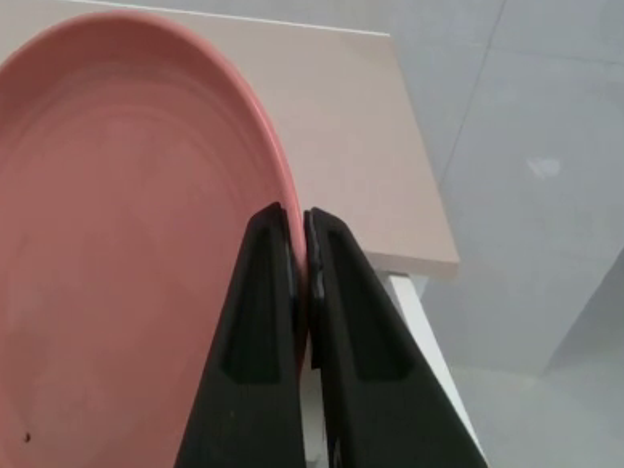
Please verify whether the lens is less than 30 centimetres from pixel <82, 121>.
yes

Find the real distance, not the image one, between pixel <544, 180> and pixel <133, 149>. Measure in centimeters. Round it. Spell it out.
one hundred five centimetres

What is the distance between the camera and pixel <111, 260>? Measure in centimeters. Round it. Spell it out.
sixteen centimetres

How far does the camera sit from pixel <133, 149>? Measure in centimeters. Round it. Spell it out.
sixteen centimetres

